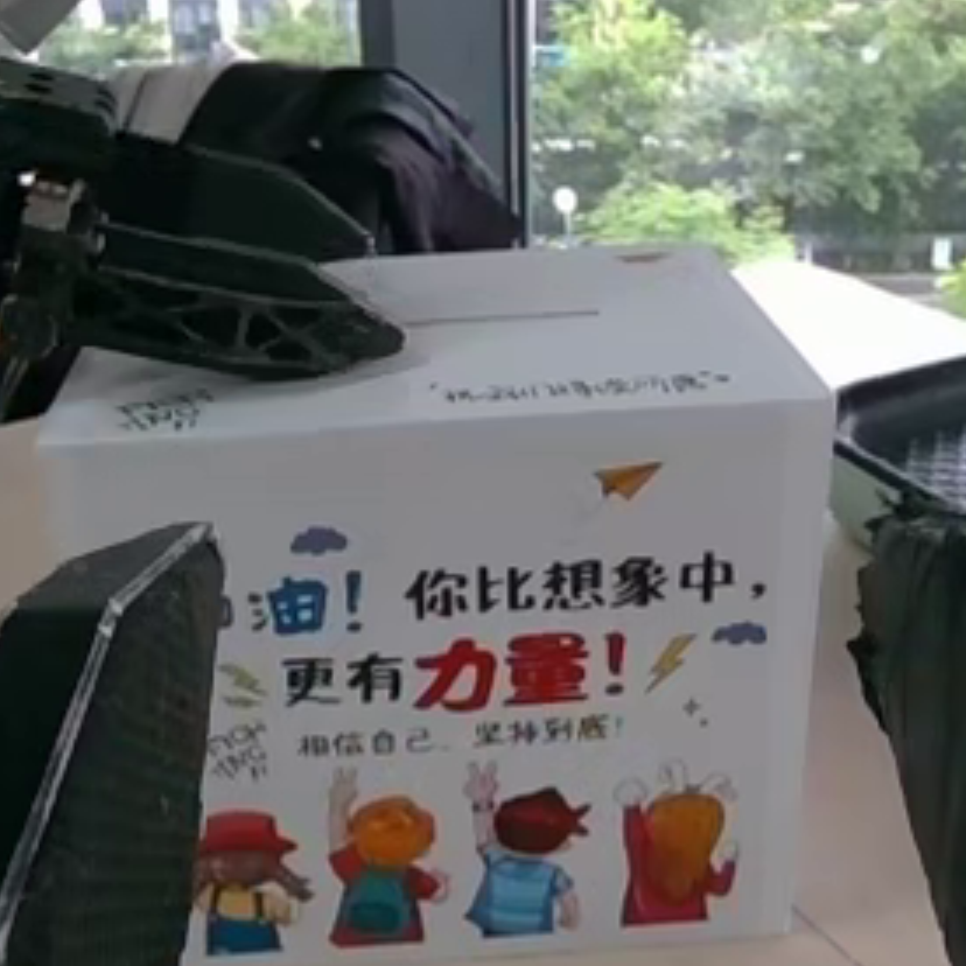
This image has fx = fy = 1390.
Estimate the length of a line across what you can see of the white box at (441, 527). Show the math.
Physical size ≈ 16.7 cm
Opposite edges: (425, 261), (468, 953)
Apparent size = √((468 − 425)² + (953 − 261)²) = 693 px
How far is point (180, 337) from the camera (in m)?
0.284
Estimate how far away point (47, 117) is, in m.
0.276
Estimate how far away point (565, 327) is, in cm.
31.2
